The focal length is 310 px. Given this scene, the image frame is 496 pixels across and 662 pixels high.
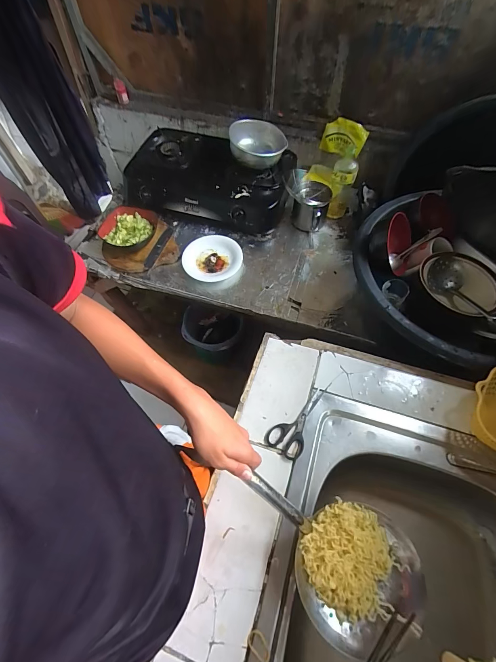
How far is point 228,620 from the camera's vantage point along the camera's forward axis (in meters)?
0.446

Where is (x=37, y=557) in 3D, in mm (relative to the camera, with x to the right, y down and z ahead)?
(-119, 128, 175)

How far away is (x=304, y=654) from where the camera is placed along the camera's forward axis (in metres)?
0.489

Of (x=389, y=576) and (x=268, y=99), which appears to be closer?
(x=389, y=576)

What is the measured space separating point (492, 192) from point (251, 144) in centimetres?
78.3

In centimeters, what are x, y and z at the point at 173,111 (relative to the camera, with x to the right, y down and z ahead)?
(-31.7, -93.8, 132.6)

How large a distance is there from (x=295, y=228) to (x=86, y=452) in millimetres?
1074

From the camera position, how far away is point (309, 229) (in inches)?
43.99

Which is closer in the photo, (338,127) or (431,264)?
(431,264)

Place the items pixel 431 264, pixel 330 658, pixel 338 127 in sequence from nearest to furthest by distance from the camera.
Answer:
1. pixel 330 658
2. pixel 431 264
3. pixel 338 127

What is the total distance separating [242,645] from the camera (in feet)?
1.414

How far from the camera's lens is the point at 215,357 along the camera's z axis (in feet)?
5.217

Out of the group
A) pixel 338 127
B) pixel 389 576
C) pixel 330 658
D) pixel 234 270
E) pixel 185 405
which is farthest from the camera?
pixel 338 127

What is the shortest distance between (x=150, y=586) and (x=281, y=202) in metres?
1.026

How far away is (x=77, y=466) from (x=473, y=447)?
0.658 metres

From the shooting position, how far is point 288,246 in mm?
1104

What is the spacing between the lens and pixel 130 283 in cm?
104.4

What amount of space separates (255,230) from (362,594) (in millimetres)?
974

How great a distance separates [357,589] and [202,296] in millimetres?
797

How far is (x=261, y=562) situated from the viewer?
0.483 metres

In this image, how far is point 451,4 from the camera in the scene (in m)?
0.934

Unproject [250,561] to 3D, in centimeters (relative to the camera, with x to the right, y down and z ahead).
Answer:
(0.4, 36.0, 48.5)

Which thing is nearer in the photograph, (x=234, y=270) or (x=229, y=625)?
(x=229, y=625)
